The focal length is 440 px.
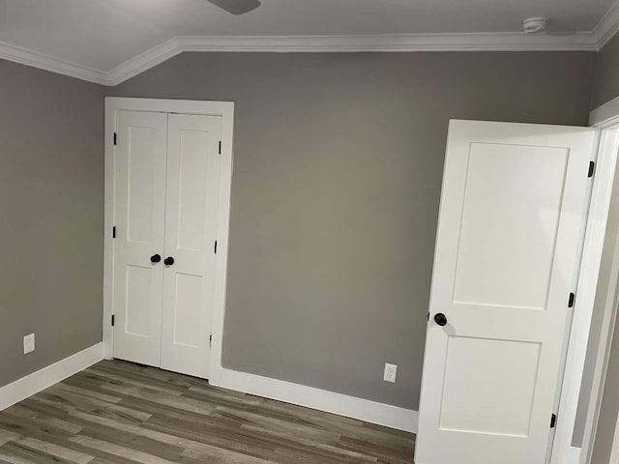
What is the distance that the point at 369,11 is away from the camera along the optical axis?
2.29 metres

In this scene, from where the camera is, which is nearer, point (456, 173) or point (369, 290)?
point (456, 173)

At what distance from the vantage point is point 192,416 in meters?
2.93

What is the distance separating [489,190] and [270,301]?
5.43ft

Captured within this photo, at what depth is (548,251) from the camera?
2336mm

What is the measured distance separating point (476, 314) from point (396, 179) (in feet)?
3.11

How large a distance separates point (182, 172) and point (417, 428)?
2393 millimetres

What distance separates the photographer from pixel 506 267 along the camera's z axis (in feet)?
7.80

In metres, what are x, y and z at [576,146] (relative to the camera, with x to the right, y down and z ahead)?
(1.38, -0.44, 2.24)

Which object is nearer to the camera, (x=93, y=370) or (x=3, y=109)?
(x=3, y=109)

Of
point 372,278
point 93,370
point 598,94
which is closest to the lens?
point 598,94

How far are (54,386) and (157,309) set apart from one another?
2.85 ft

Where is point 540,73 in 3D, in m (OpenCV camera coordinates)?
(1.32, -0.90, 2.48)

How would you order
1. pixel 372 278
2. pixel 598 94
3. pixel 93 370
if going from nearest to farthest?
pixel 598 94 → pixel 372 278 → pixel 93 370

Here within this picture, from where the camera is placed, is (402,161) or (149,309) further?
(149,309)

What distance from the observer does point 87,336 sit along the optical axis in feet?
11.4

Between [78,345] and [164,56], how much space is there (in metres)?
2.30

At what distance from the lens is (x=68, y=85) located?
10.0ft

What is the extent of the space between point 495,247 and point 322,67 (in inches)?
61.4

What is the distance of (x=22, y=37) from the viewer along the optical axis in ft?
8.38

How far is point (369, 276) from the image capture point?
114 inches

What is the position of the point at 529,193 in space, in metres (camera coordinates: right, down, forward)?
(1.17, -0.20, 2.32)

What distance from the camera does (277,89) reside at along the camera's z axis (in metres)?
2.96
